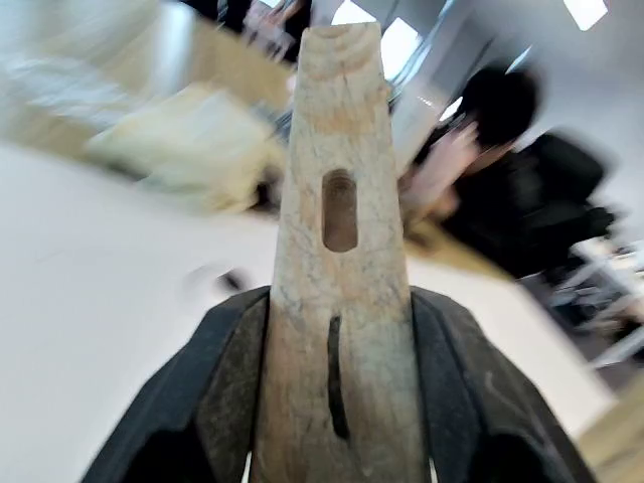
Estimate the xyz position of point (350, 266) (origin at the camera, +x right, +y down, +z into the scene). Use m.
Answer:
(0.006, 0.001, 0.091)

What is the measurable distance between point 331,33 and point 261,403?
15.1cm

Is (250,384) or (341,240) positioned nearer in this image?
(250,384)

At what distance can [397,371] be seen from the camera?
0.255 ft

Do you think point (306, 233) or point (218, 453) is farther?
point (306, 233)

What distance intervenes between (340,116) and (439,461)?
113 millimetres

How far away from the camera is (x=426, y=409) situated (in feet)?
0.235

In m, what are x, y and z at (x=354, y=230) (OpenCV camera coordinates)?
(0.008, -0.011, 0.102)

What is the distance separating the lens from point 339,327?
0.083m

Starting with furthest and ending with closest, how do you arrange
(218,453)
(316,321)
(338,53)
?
(338,53), (316,321), (218,453)

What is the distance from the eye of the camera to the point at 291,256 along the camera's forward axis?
9.3 centimetres

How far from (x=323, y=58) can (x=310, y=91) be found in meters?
0.020

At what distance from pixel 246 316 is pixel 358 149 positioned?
0.236ft

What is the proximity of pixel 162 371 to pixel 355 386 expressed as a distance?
0.143ft

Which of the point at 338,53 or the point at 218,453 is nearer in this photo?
the point at 218,453

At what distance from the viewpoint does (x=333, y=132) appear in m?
0.113

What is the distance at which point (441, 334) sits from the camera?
0.067 metres

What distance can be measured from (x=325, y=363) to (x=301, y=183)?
60 mm

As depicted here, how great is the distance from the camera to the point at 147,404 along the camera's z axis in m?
0.056

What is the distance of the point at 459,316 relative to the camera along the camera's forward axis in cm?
7.2

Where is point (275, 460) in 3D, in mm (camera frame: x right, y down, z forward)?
(-13, 45, 71)

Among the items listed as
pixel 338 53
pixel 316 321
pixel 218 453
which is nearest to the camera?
pixel 218 453

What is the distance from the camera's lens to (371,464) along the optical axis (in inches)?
2.76
